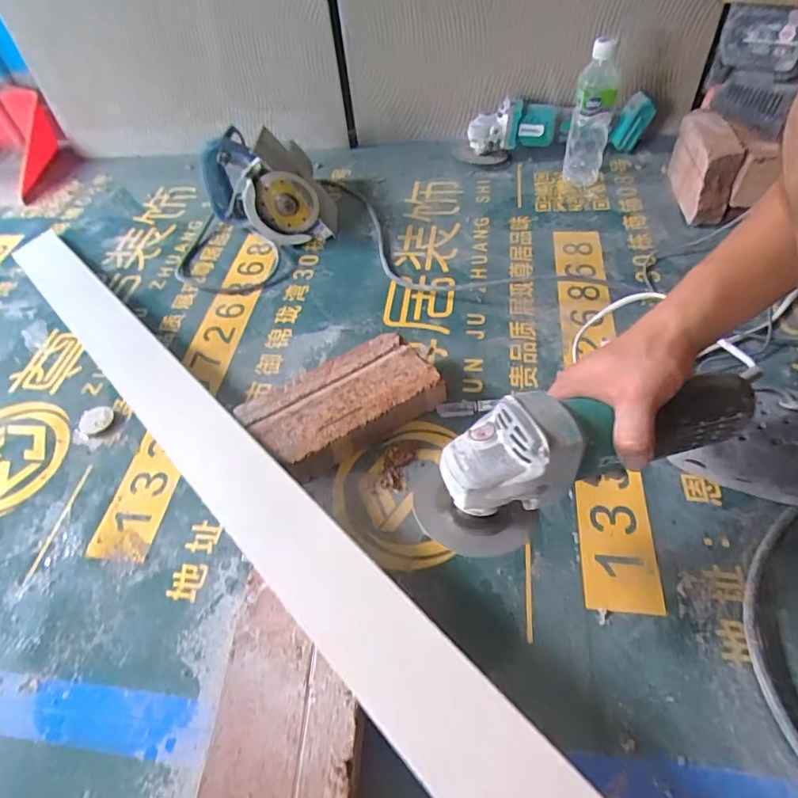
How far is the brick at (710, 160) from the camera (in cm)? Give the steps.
Endpoints: (721, 116), (687, 224)
True size ≈ 16.8 cm
Apparent size = √((721 − 687)² + (224 − 116)²) = 113 px
Focal length ≈ 500 px
Distance = focal length × true size / apparent size = 500 × 16.8 / 113 = 74.3 cm
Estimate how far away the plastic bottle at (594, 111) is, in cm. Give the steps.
Endpoints: (607, 36), (580, 186)
True size ≈ 23.8 cm
Apparent size = √((607 − 580)² + (186 − 36)²) = 152 px
Distance = focal length × true size / apparent size = 500 × 23.8 / 152 = 78.3 cm
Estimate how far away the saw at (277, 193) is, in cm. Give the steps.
Endpoints: (200, 155), (338, 216)
True size ≈ 24.2 cm
Apparent size = √((338 − 200)² + (216 − 155)²) = 151 px
Distance = focal length × true size / apparent size = 500 × 24.2 / 151 = 80.1 cm
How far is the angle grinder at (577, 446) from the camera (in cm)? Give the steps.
Endpoints: (435, 541), (752, 375)
True size ≈ 27.5 cm
Apparent size = √((752 − 435)² + (541 − 375)²) = 358 px
Distance = focal length × true size / apparent size = 500 × 27.5 / 358 = 38.4 cm
